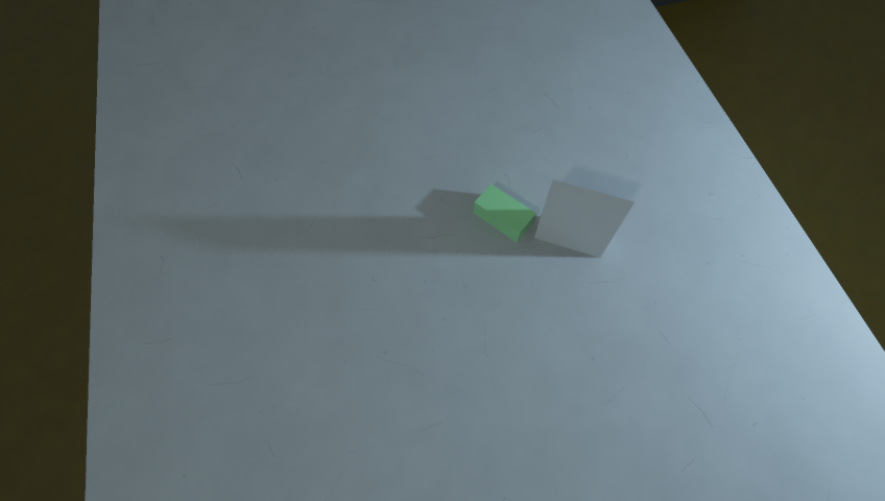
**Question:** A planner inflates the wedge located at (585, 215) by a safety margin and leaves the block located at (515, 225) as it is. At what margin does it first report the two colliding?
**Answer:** 0.005 m

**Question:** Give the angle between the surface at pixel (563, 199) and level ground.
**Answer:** 90°

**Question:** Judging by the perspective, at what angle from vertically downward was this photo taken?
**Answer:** 26°

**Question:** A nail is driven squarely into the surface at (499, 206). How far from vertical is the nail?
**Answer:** 0°

